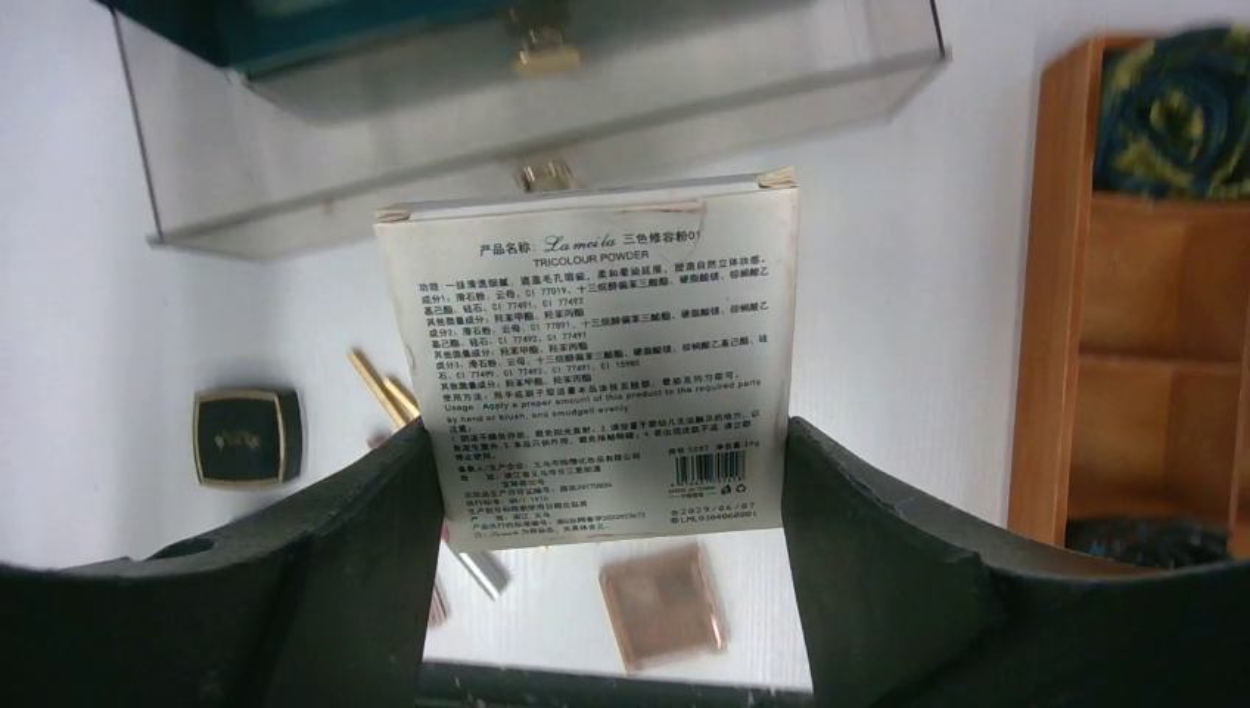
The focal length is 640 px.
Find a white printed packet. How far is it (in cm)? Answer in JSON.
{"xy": [591, 382], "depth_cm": 12.8}
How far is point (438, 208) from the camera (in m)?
0.12
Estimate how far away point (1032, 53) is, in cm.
37.7
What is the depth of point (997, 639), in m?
0.06
